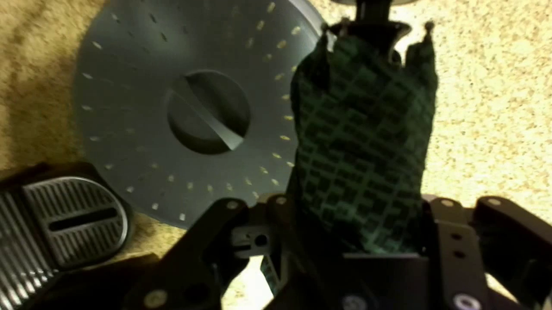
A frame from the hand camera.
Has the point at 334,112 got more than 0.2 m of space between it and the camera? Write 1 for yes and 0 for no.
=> 0
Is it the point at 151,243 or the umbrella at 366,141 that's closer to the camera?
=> umbrella at 366,141
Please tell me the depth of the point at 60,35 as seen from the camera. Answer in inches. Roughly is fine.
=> 12
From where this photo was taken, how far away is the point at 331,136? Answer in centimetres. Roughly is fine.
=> 10
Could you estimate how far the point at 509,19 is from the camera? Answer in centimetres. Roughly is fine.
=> 32
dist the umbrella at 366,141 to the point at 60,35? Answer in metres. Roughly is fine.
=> 0.33
